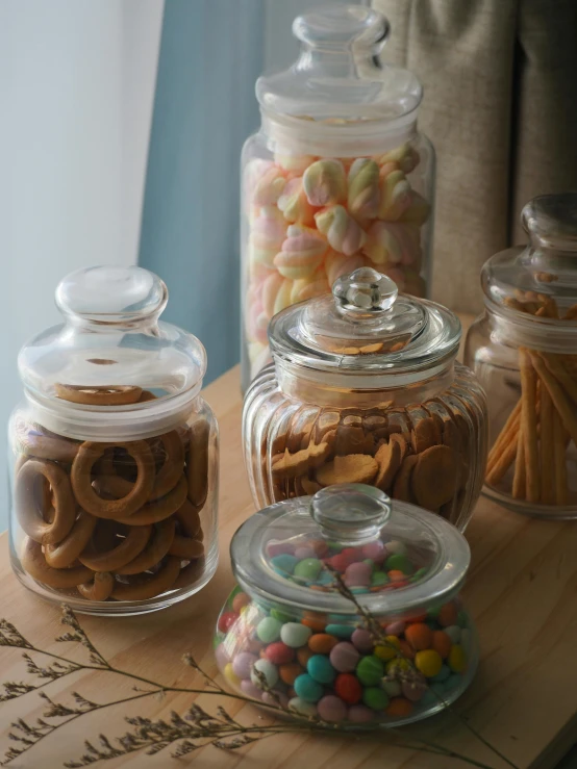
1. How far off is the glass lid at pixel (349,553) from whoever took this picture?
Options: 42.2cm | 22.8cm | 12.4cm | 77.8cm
77.8cm
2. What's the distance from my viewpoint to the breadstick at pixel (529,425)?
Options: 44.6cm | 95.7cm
95.7cm
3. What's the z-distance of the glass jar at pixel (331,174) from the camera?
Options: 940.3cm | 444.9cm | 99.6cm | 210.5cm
99.6cm
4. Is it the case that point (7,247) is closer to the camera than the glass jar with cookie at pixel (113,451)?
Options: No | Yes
No
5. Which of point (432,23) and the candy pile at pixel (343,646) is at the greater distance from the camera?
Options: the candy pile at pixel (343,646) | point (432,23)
point (432,23)
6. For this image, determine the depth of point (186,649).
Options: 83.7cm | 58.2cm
83.7cm
